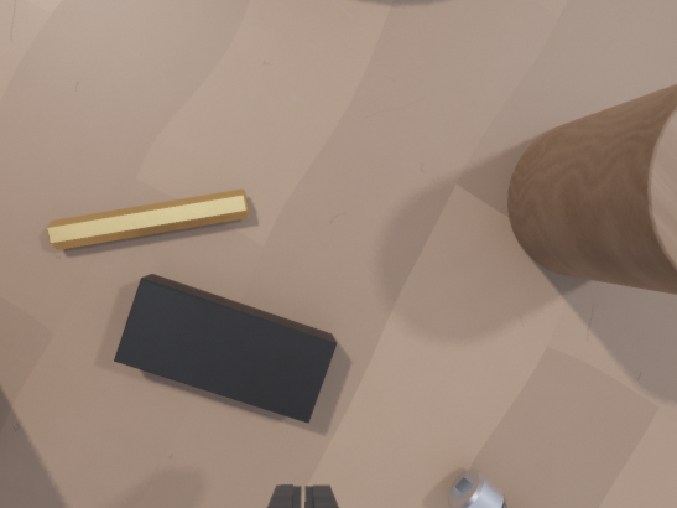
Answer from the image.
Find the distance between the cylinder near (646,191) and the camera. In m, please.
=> 0.114 m
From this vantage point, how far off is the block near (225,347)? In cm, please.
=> 15.6 cm
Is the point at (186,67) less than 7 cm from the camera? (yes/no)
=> No
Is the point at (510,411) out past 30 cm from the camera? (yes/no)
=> No
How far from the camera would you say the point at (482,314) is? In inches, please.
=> 7.1 in
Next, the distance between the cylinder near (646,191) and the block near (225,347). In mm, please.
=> 113 mm
